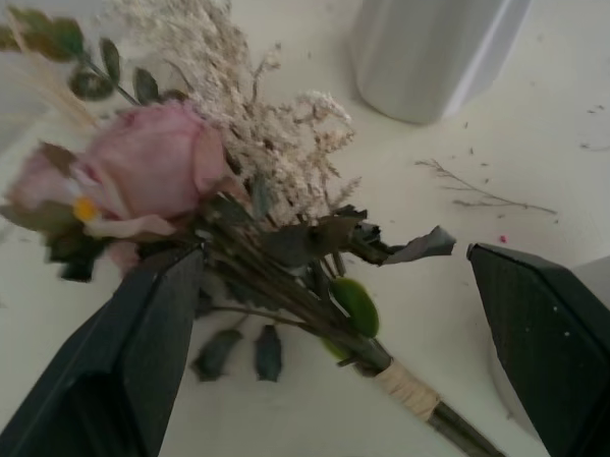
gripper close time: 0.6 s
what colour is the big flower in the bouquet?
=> The big flower is a dusty pink.
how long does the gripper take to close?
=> 0.6 s
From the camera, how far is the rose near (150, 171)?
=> 12.6 centimetres
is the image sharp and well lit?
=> Not really, it's fairly dim and soft, with the flower on the left looking blurry.
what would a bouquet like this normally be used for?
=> Decoration.
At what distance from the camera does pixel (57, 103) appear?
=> 19.0 centimetres
